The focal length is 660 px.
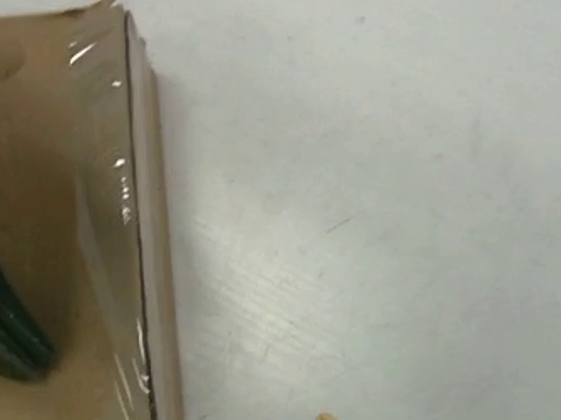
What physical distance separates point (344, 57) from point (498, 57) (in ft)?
0.244

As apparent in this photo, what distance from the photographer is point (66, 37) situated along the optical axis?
0.250 meters

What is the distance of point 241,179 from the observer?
0.301 m

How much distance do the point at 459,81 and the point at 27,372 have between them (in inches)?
8.71

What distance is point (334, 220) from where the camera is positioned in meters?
0.298

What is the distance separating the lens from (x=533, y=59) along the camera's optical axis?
0.310 m

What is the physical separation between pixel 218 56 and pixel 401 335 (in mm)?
154

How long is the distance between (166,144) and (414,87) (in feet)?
0.388

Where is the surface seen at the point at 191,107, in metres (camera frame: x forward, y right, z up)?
(0.308, -0.040, 0.047)

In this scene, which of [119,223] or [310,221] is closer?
[119,223]

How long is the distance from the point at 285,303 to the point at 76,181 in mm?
105

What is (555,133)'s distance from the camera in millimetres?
303

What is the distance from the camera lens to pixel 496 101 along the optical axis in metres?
0.306

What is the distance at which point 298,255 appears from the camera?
0.968 ft

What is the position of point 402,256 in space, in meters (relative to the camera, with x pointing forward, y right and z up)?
(0.294, 0.055, -0.021)

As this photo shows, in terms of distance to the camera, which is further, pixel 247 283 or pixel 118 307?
pixel 247 283

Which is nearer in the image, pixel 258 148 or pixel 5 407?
pixel 5 407

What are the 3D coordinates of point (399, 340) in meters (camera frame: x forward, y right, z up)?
(0.288, 0.053, -0.058)

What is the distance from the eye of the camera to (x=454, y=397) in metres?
0.283

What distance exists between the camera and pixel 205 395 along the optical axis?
0.934 feet

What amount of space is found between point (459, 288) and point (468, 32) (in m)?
0.123
